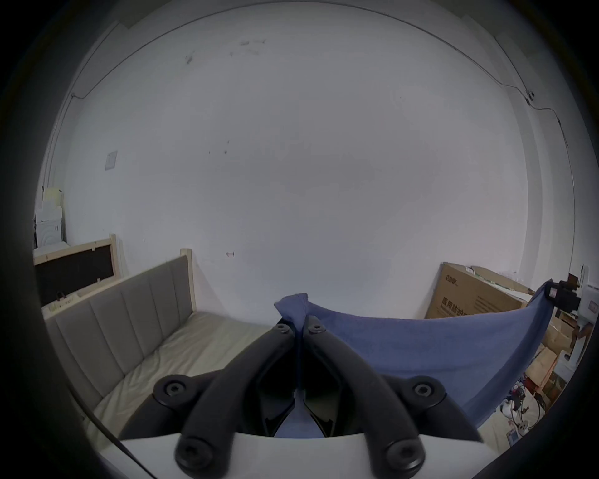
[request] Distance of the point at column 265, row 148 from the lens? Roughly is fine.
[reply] 81 cm.
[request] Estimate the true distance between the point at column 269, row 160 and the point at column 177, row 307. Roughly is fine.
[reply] 92 cm.
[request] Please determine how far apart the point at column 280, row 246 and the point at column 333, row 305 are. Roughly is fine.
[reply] 43 cm.
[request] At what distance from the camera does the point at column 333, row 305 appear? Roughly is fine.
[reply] 92 cm.
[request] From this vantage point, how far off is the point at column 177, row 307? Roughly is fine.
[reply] 76 cm.
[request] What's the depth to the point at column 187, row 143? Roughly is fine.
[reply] 82 cm.
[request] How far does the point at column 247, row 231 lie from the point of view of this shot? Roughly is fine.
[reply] 89 cm.
